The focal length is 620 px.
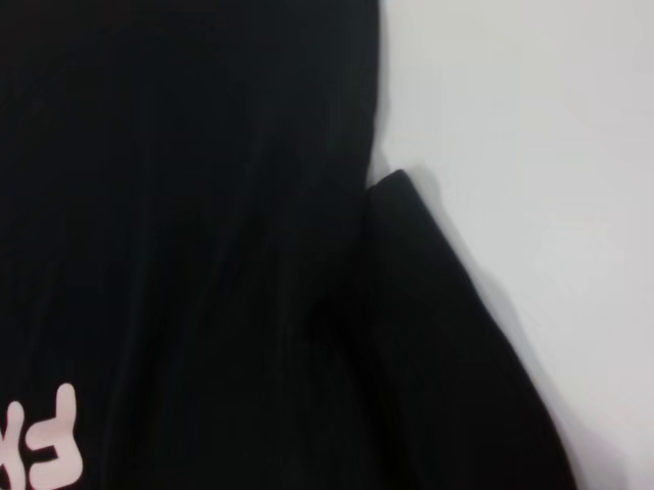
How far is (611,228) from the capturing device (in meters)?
0.204

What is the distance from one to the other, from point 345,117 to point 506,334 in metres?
0.108

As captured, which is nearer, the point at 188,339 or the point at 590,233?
the point at 590,233

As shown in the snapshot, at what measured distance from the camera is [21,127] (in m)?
0.352

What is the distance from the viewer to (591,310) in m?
0.202

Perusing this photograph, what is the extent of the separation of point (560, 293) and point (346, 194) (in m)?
0.087

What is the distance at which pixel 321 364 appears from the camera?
0.735ft

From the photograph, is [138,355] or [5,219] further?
[5,219]

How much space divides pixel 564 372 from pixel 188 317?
15.4 centimetres

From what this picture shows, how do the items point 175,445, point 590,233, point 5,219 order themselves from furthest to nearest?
point 5,219
point 175,445
point 590,233

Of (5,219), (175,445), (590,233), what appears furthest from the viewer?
(5,219)

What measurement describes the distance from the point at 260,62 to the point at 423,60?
0.078 m

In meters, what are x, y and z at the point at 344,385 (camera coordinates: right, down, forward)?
(0.004, 0.050, 0.222)

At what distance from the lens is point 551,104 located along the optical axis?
22.2 centimetres

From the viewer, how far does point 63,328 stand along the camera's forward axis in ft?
1.003

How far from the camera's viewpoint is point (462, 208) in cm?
22.9

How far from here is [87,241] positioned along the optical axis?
31.0 cm

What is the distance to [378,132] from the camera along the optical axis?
252 mm

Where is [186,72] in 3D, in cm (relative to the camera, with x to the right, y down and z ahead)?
(-7.1, -8.4, 30.2)

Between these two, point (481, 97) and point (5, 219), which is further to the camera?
point (5, 219)

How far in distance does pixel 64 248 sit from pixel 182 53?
0.376 feet

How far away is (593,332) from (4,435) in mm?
277

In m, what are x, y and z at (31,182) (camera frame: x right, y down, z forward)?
(-0.164, -0.035, 0.339)
